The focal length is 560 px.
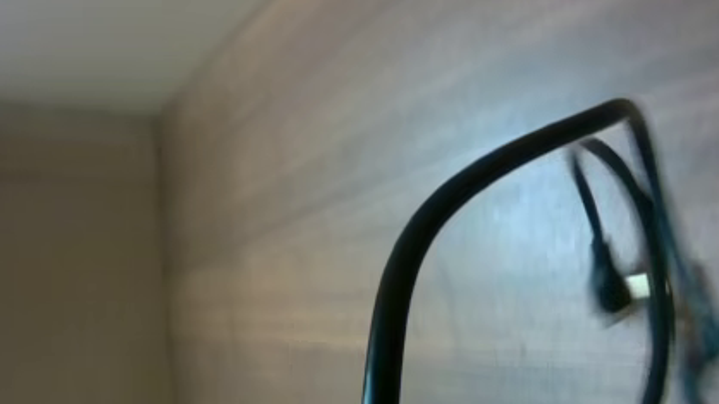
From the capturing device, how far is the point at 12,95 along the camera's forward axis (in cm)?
84.1

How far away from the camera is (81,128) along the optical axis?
920 millimetres

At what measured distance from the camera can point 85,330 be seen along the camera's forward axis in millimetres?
870

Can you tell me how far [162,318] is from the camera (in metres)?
0.93

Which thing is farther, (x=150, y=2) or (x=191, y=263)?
(x=191, y=263)

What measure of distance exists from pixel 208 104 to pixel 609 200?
59.5cm

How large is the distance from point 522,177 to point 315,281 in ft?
0.89

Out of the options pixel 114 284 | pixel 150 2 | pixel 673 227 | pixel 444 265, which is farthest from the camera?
pixel 114 284

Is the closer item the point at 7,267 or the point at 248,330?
the point at 248,330

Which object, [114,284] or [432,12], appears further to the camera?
[114,284]

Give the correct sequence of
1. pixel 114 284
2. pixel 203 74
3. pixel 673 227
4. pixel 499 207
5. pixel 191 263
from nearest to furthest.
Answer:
pixel 673 227
pixel 499 207
pixel 203 74
pixel 191 263
pixel 114 284

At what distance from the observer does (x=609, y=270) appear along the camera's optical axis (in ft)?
1.03

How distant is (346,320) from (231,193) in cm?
28.3

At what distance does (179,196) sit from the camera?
881 millimetres

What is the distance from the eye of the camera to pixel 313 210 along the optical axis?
56.9 centimetres

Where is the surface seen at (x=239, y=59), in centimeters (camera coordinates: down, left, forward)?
(-17.4, 14.6, 70.1)

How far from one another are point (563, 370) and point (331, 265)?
261mm

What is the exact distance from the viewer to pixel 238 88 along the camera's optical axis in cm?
70.6

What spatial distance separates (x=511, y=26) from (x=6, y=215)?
2.629 ft

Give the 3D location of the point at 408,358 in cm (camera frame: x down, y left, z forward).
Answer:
(12.9, -4.1, 45.3)

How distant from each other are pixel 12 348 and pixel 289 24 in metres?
0.63

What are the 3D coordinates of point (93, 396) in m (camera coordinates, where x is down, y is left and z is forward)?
(0.302, 0.412, 0.857)

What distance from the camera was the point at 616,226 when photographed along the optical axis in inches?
12.27
